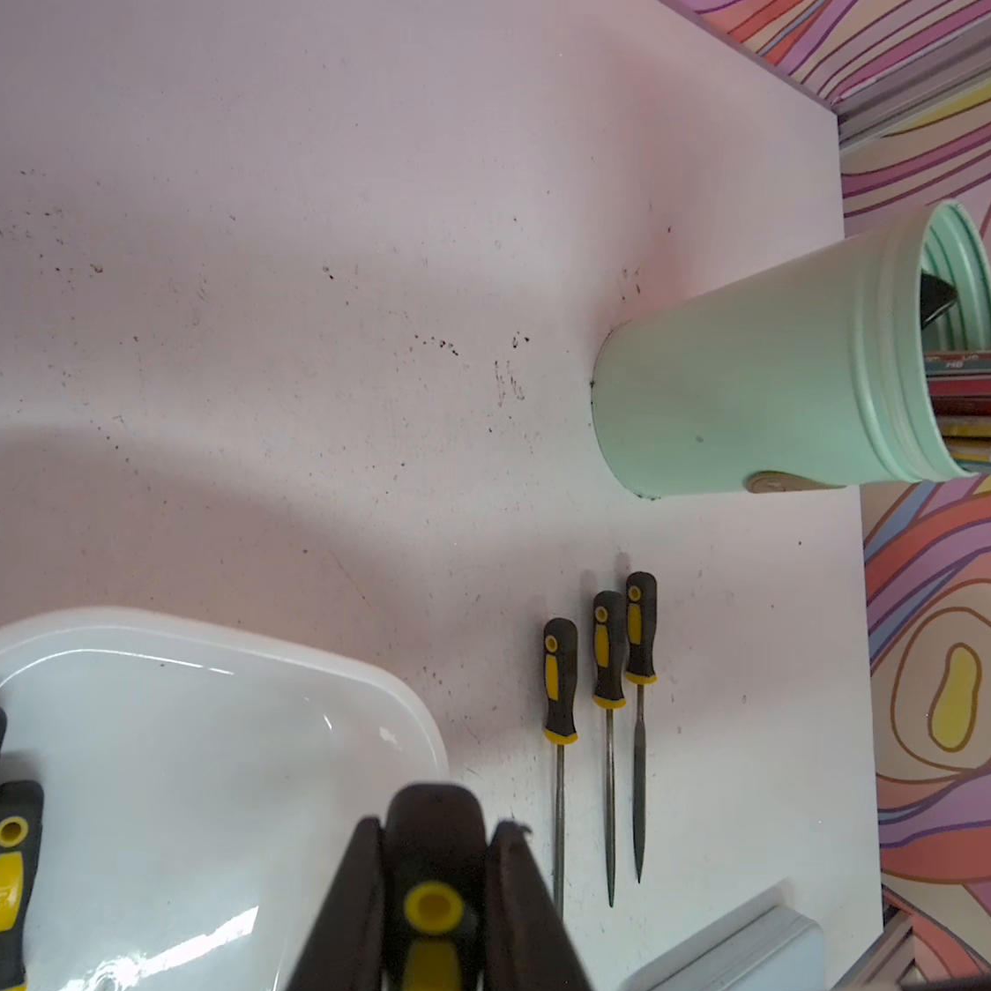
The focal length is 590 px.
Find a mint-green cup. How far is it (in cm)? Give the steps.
Position in the image: (760, 387)
Endpoints: (767, 270), (836, 484)
Size in pixels = sqrt((836 - 767)^2 + (484 - 270)^2) = 225 px
Actual size ≈ 9.9 cm
Depth = focal length * actual size / size in pixels = 590 * 9.9 / 225 = 26.0 cm
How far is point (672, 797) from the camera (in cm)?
38.1
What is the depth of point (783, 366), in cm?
26.1
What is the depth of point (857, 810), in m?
0.525
